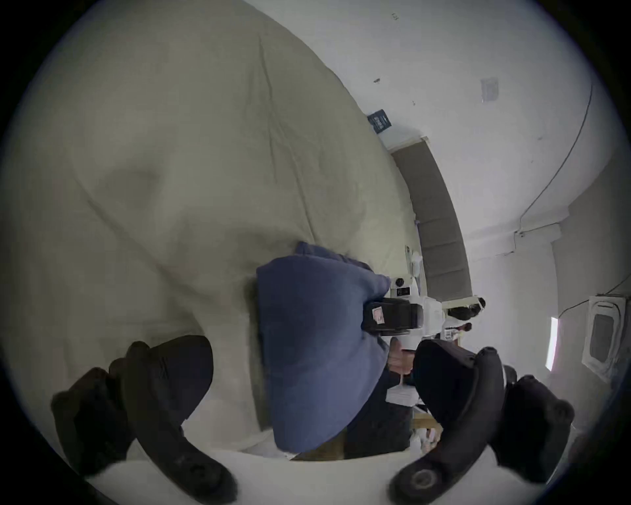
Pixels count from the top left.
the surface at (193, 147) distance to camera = 10.0 centimetres
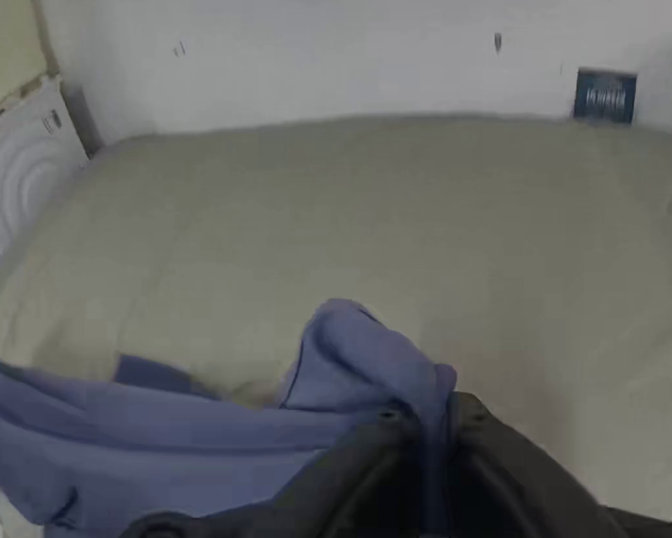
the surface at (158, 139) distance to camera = 114.9 centimetres
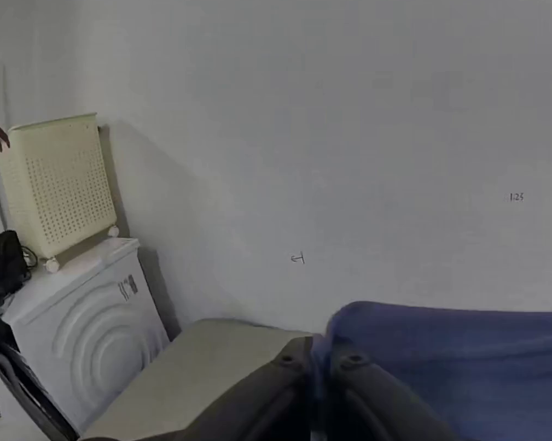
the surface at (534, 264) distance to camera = 66.6 centimetres
